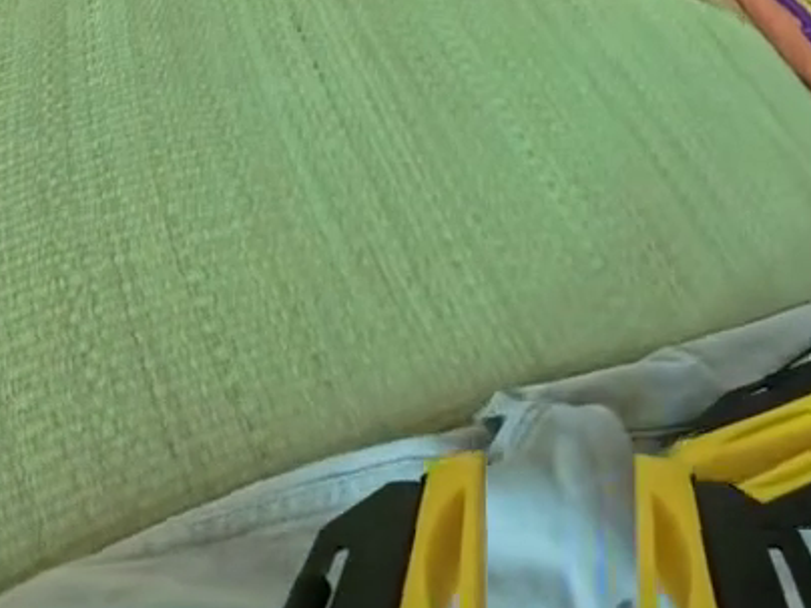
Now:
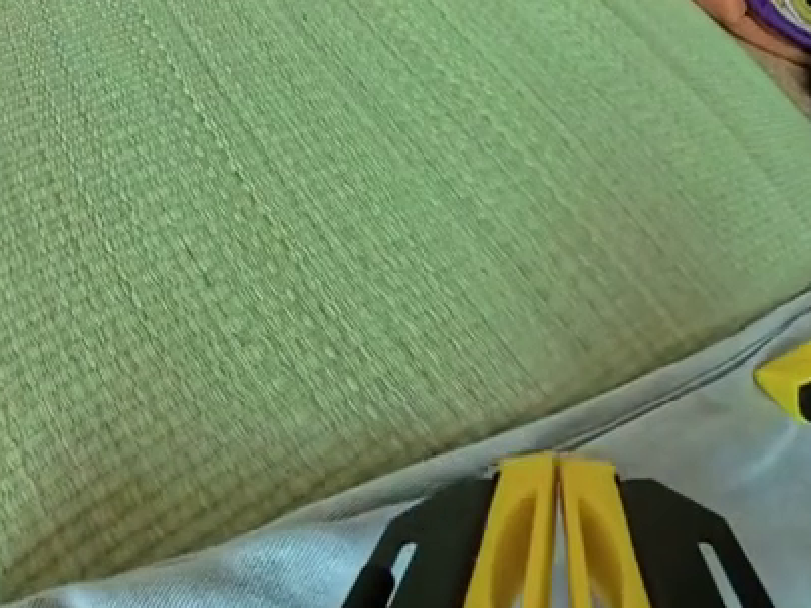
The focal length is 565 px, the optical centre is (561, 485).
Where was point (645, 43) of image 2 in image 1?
[751, 89]
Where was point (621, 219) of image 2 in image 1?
[732, 192]
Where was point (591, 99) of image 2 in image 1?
[717, 120]
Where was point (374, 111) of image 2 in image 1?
[601, 98]
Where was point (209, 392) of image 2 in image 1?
[532, 206]
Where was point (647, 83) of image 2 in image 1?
[751, 117]
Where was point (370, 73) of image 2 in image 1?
[597, 75]
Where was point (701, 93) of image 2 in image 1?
[785, 130]
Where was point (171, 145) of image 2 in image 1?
[496, 82]
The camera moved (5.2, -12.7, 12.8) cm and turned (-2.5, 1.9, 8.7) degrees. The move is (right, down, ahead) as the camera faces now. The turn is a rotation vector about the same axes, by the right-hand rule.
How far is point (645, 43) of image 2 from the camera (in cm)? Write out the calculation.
Match in image 1: (751, 89)
Lens distortion: too large to triangulate
Depth by eye ≈ 31.2 cm
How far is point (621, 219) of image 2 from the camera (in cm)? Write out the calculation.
Match in image 1: (732, 192)
Lens distortion: too large to triangulate
Depth by eye ≈ 23.7 cm
